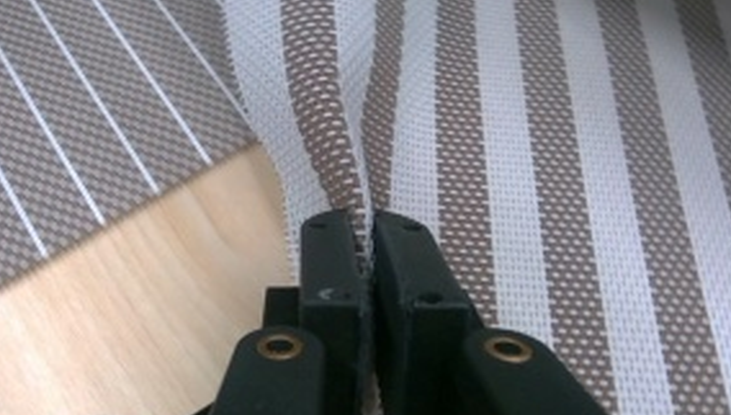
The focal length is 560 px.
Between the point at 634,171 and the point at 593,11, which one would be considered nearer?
the point at 634,171

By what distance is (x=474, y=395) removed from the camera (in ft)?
0.203

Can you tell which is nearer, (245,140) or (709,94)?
(245,140)

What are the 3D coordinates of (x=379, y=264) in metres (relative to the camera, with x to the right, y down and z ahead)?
(0.002, 0.009, 0.089)

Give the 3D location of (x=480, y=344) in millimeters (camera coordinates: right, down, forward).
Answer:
(13, 16, 67)

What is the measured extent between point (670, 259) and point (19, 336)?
0.127 metres

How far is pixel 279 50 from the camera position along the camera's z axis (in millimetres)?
104

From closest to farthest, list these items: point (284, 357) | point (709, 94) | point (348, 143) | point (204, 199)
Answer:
1. point (284, 357)
2. point (348, 143)
3. point (204, 199)
4. point (709, 94)

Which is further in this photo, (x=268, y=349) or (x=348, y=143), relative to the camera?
(x=348, y=143)

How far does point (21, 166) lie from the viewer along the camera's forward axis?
0.114 m

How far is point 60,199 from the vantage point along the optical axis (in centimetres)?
11.3

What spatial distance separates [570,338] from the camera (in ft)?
0.339

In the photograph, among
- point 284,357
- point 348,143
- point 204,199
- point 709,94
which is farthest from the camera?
point 709,94

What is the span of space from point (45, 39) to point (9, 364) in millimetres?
77

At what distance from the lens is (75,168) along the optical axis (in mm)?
116

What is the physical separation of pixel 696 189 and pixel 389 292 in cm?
8.1

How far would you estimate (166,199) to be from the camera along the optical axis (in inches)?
4.63

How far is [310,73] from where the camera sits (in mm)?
102

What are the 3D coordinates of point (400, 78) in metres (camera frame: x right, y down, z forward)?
(0.007, -0.028, 0.126)

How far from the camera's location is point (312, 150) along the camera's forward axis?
100mm

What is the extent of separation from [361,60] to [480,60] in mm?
34

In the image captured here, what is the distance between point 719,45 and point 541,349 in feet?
0.433

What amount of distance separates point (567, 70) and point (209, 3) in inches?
3.50
